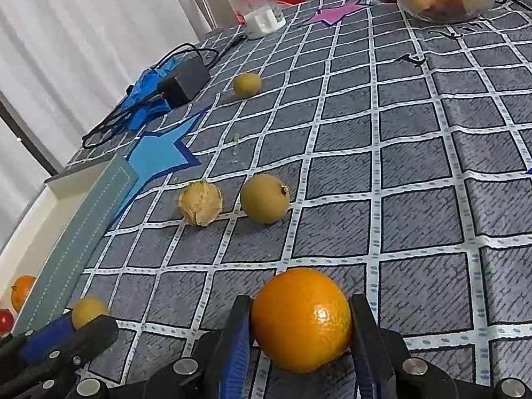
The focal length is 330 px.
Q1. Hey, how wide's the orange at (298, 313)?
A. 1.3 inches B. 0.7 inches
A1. A

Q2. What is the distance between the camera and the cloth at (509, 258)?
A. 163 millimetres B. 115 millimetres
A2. B

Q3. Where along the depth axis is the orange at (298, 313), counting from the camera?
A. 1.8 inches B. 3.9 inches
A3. B

